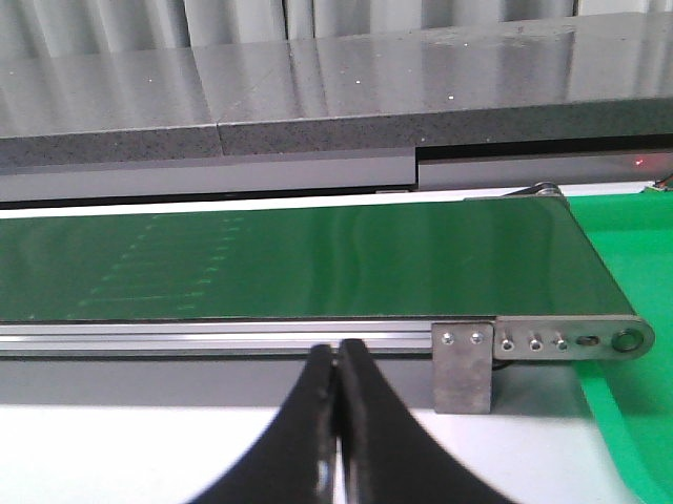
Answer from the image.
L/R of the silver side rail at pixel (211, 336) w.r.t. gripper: left
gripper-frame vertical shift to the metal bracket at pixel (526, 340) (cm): 7.7 down
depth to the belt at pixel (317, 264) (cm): 34.8
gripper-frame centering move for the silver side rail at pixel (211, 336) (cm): 7.5 left, then 9.2 down
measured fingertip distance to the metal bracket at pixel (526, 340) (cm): 19.1
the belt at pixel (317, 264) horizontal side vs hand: left
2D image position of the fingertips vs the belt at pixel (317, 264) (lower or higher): lower
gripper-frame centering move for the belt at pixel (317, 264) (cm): 1.3 left, then 6.6 down
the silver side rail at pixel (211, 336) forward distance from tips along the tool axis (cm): 17.3
